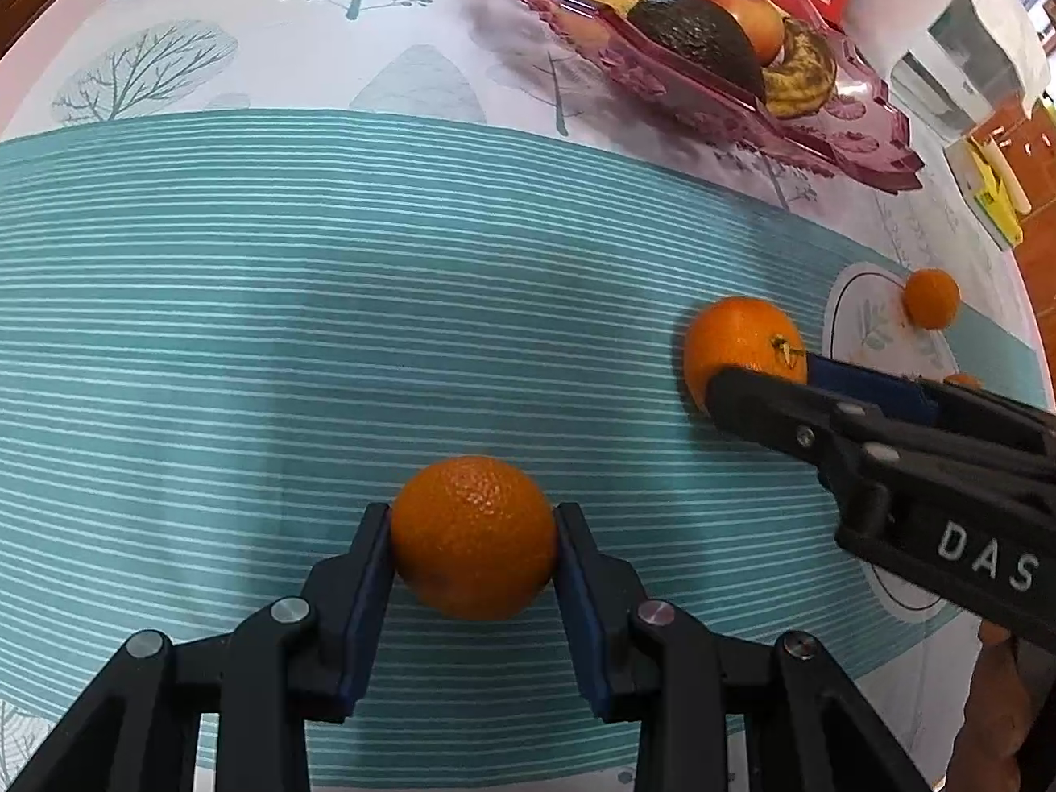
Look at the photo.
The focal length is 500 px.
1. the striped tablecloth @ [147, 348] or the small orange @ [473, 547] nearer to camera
I'd say the small orange.
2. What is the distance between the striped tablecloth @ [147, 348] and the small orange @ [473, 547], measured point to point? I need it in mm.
Around 114 millimeters, point to point.
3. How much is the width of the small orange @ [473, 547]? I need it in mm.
Somewhere near 37 millimeters.
